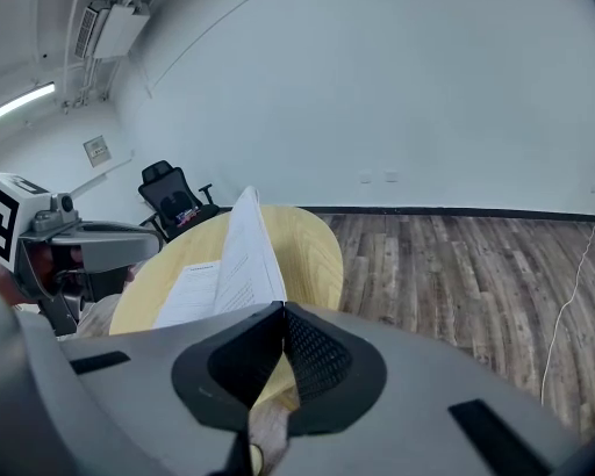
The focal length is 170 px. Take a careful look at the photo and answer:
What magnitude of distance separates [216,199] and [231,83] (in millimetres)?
1591

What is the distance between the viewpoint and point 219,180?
212.4 centimetres

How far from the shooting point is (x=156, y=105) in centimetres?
164.4

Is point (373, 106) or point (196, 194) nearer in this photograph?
point (373, 106)

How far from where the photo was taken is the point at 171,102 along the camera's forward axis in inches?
61.28

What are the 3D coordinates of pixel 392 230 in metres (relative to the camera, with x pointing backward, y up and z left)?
(-1.374, 0.052, -0.784)

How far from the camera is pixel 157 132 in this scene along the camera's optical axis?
1.985 meters

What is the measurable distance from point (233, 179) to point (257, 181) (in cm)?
37.7

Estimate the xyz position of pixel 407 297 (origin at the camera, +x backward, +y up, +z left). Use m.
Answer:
(-0.925, -0.353, -0.634)

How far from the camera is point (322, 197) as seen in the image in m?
1.730

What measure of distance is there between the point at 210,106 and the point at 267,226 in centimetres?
189.9

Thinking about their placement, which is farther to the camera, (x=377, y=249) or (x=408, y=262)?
(x=377, y=249)

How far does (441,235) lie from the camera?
1179 millimetres

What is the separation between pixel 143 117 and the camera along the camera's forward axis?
187.7 cm

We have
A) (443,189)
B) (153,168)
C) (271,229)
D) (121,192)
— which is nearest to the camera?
(271,229)

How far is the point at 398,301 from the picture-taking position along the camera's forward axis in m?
0.926

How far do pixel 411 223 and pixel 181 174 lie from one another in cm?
236.4

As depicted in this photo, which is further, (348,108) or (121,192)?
(121,192)

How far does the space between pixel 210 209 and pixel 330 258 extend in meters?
1.476

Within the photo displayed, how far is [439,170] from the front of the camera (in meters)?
1.120

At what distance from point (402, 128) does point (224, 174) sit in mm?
1967

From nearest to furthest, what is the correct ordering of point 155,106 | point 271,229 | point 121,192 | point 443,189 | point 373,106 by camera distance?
point 271,229
point 373,106
point 443,189
point 155,106
point 121,192

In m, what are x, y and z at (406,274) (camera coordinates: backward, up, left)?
(-1.040, -0.243, -0.694)
